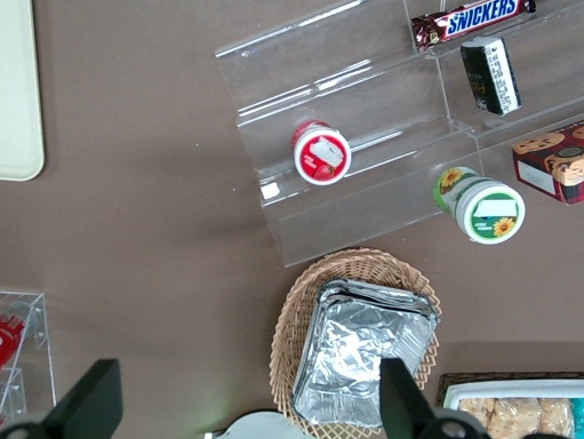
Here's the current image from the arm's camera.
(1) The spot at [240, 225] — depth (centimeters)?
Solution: 61.1cm
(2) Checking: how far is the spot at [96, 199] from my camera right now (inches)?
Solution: 23.0in
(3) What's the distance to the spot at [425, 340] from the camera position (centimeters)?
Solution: 58.6cm
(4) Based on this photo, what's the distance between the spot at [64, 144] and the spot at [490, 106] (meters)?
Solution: 0.490m
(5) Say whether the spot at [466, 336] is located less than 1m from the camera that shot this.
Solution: yep
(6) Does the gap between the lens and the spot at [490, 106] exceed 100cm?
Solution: nope
